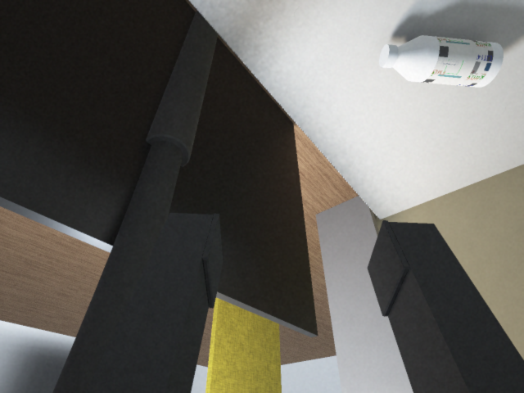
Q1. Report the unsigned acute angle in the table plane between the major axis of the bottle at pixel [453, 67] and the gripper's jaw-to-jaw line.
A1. 5 degrees

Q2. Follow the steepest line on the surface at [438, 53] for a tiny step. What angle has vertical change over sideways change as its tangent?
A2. 40 degrees

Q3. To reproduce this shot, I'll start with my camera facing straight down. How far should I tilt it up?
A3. 50 degrees

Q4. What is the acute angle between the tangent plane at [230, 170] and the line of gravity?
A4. 0 degrees

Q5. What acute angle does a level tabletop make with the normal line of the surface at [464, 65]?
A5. 73 degrees

